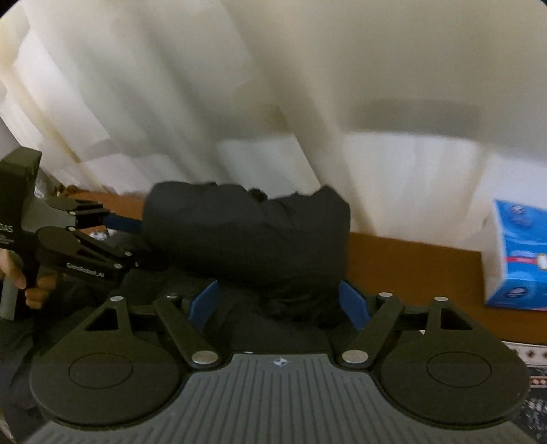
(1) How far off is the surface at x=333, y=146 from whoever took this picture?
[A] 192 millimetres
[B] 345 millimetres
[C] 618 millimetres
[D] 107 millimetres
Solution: [A]
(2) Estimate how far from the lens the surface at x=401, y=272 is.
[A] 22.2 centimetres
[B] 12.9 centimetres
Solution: [A]
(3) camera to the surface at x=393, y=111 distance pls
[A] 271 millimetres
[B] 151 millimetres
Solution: [B]
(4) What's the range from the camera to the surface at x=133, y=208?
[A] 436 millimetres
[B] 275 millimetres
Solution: [A]
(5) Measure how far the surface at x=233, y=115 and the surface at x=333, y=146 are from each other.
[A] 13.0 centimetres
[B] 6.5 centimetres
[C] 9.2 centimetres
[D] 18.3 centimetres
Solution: [C]
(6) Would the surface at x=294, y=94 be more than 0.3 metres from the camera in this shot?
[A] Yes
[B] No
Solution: [B]
